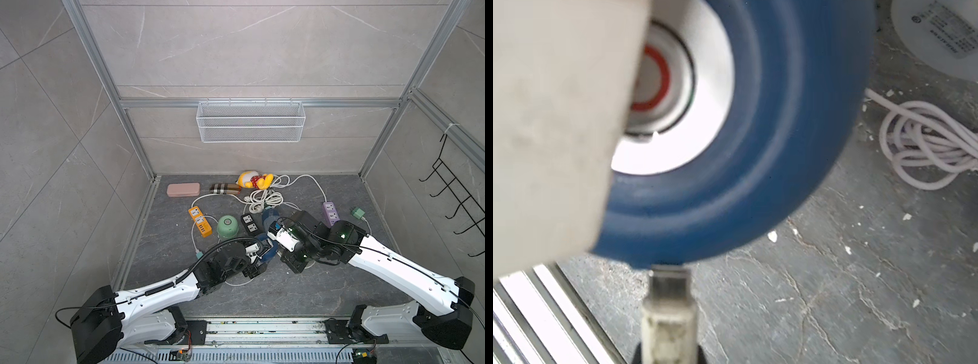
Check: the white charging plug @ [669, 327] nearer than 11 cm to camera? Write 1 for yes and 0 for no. 1
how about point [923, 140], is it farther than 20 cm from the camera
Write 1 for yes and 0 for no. 1
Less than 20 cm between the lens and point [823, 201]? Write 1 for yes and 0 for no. 0
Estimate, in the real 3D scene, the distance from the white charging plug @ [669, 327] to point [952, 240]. 29.0 cm
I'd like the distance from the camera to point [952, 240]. 31.2 cm
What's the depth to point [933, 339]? 31.9 cm
